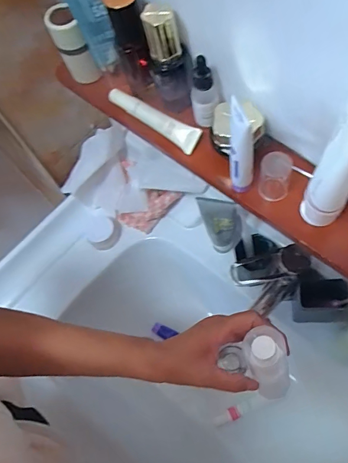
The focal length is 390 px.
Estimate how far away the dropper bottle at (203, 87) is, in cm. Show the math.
Endpoints: (203, 55), (203, 128)
Real span: about 7.6 cm
Apparent span = 128 - 55 = 73 px
Depth = focal length * real span / apparent span = 390 * 7.6 / 73 = 40.6 cm
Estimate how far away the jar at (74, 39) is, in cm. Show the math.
Endpoints: (51, 5), (90, 83)
Real span: about 9.8 cm
Apparent span = sqrt((90 - 51)^2 + (83 - 5)^2) = 87 px
Depth = focal length * real span / apparent span = 390 * 9.8 / 87 = 43.9 cm
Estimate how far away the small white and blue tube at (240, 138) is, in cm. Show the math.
Endpoints: (238, 99), (238, 192)
Real span: about 8.6 cm
Apparent span = 192 - 99 = 93 px
Depth = focal length * real span / apparent span = 390 * 8.6 / 93 = 36.1 cm
